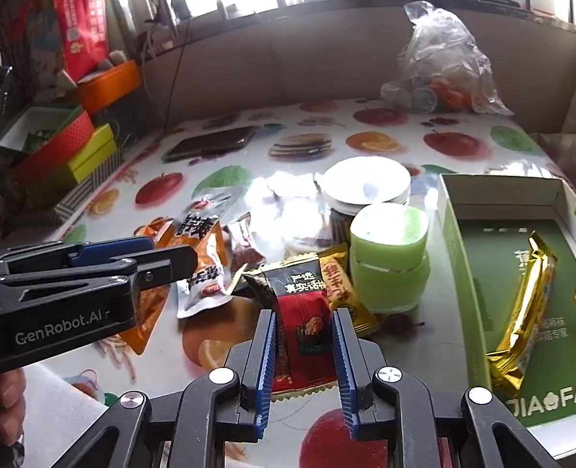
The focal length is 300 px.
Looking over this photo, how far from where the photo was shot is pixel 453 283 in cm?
20.1

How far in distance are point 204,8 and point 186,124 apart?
11.92 inches

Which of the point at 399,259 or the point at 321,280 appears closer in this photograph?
the point at 321,280

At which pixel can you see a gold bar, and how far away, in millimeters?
(523,313), 142 millimeters

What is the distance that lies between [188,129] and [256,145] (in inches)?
10.18

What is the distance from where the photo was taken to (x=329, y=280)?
8.19 inches

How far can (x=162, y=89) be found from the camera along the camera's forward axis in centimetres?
64.4

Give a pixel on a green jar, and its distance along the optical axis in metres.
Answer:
(387,264), 0.167 metres

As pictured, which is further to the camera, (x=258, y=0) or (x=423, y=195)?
(x=258, y=0)

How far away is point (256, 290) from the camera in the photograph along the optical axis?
0.13m

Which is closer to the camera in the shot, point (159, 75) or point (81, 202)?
point (81, 202)

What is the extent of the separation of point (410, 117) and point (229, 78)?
41.4 centimetres

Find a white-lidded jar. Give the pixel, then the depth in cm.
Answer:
[365,187], 21.6 cm

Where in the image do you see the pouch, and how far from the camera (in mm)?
(203, 245), 172 mm

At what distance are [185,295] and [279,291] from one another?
0.494 feet

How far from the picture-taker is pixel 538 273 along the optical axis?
6.10 inches

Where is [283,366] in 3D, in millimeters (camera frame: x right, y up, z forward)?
(-2, -53, 111)

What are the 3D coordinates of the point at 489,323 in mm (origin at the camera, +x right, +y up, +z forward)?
(139, -62, 167)

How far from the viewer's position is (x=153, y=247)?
0.588ft

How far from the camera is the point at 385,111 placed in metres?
0.48

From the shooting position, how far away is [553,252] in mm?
188
